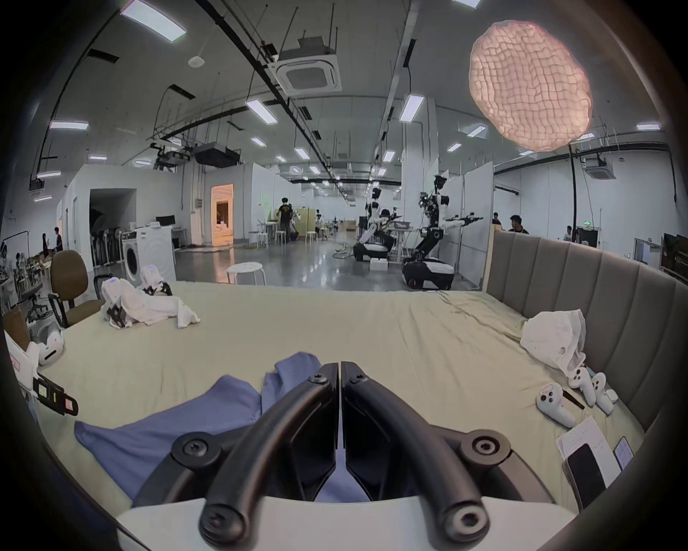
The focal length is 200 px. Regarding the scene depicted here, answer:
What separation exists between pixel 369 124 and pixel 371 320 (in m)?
7.29

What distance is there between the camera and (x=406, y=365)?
0.46 m

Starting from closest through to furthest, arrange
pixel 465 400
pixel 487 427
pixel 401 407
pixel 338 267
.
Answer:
pixel 401 407, pixel 487 427, pixel 465 400, pixel 338 267

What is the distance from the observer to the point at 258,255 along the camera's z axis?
4.72 metres

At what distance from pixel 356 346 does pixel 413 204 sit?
18.350 feet

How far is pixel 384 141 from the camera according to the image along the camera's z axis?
5861 millimetres

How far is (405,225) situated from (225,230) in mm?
6140

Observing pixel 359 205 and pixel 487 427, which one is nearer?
pixel 487 427

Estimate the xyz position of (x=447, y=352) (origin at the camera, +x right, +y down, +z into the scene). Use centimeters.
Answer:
(28.5, 21.2, 49.5)

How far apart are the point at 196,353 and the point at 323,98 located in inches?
277.82

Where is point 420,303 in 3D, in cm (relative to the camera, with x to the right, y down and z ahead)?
(33.1, 11.9, 84.9)

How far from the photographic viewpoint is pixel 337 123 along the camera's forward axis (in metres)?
5.80

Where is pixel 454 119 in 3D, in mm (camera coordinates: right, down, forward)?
(3570, -5059, 4663)

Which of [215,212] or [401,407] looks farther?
[215,212]

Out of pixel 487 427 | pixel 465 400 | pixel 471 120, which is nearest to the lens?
pixel 487 427

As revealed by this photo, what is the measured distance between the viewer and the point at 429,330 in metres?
0.62

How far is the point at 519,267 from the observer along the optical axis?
0.70 m

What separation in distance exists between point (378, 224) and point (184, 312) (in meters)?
3.87

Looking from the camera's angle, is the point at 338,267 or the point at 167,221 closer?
the point at 338,267

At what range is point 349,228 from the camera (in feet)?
22.18

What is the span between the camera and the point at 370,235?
409.7 centimetres

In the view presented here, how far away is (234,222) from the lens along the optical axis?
20.735 feet
